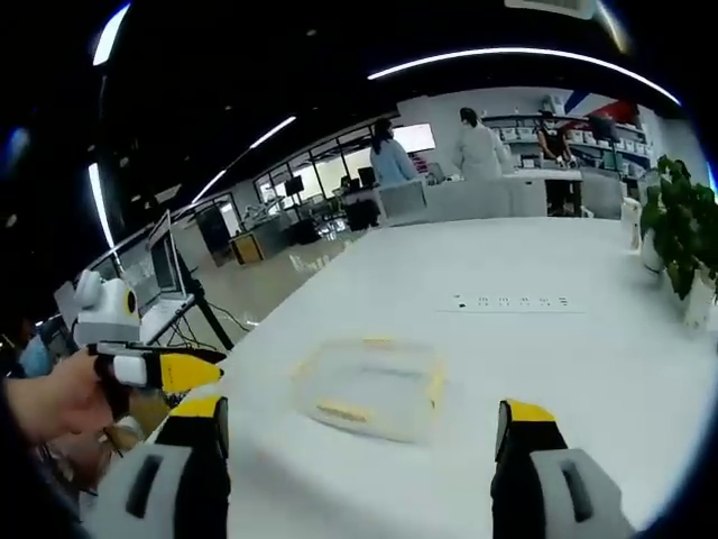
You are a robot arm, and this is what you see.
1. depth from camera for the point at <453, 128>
136.3 inches.
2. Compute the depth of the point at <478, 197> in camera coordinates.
33.4 inches.
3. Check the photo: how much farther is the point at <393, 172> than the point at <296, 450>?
72.8 inches.
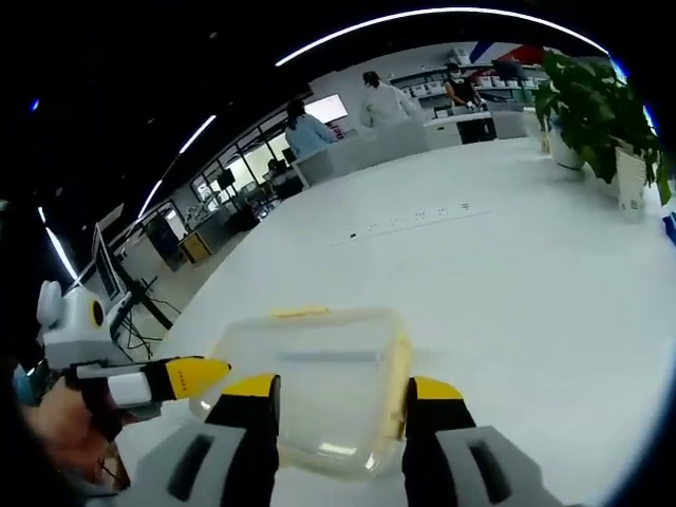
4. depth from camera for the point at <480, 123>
75.2 inches.
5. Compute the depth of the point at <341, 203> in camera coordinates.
23.9 inches.
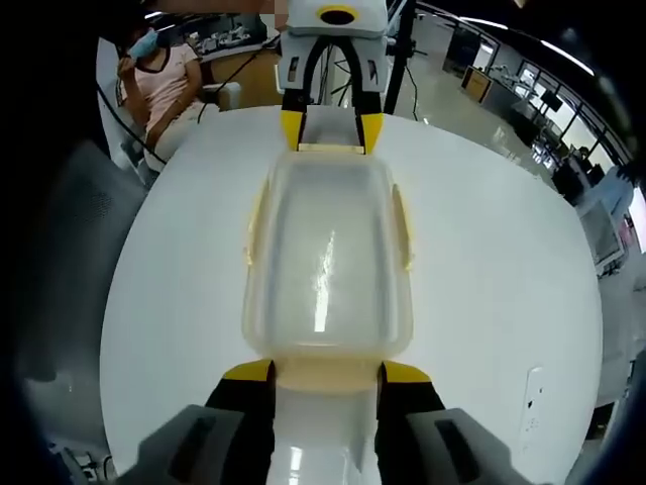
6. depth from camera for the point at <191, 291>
7.2 inches.
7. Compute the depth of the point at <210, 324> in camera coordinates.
6.8 inches.
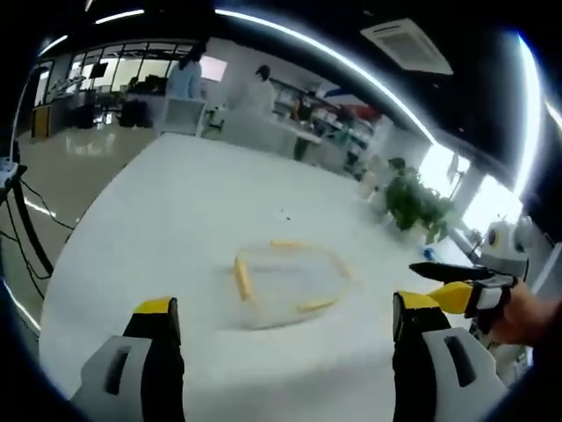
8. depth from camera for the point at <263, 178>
26.9 inches.
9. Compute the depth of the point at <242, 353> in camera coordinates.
7.3 inches.
